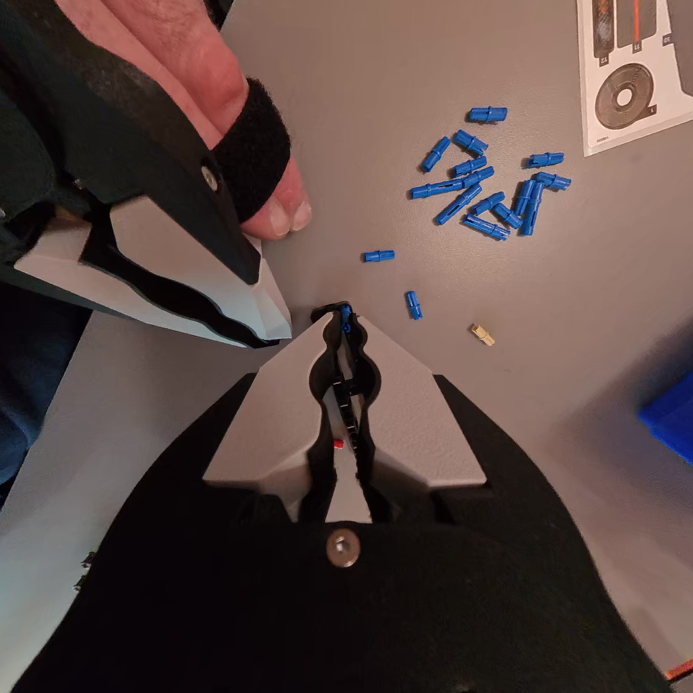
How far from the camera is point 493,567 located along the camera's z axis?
4.7 cm

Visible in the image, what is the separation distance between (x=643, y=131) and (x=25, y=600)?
1.751 ft

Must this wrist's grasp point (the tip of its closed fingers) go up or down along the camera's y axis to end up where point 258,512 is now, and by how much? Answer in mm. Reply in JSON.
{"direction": "down", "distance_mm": 48}

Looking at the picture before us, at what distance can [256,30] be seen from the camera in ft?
0.411

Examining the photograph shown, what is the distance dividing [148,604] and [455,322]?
6.48 inches

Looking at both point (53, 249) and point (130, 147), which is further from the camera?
point (53, 249)

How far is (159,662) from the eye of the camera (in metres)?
0.038

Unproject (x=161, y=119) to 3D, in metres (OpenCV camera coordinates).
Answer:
(-0.039, -0.047, 0.061)

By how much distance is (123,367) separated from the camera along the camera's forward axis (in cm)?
17.8

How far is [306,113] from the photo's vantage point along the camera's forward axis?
5.33 inches

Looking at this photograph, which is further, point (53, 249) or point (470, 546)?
point (53, 249)

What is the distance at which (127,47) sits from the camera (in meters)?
0.069

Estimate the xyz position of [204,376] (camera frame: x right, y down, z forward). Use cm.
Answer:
(-8.8, 1.8, 18.1)

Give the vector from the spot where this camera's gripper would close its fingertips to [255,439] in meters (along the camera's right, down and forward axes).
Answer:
(-0.023, 0.038, -0.080)

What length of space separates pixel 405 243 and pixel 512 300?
7.0 cm

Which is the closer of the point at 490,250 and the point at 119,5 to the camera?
the point at 119,5

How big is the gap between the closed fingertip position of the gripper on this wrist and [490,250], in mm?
85

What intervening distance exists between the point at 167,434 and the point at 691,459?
289 mm

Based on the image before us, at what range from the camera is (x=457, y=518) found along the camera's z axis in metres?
0.058

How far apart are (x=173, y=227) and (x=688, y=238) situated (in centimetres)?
23.9

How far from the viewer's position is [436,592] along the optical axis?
0.044m

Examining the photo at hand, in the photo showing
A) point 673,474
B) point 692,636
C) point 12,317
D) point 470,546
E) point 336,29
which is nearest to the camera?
point 470,546

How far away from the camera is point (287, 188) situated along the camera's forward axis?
116 millimetres

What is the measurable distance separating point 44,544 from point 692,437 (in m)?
0.428

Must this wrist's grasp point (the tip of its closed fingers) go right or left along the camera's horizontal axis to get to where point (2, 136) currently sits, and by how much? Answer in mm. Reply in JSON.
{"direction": "left", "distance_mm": 64}

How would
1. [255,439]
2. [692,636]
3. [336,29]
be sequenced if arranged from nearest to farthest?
[255,439], [336,29], [692,636]

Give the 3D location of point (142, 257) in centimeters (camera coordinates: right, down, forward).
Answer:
(-6.3, -2.7, 9.0)
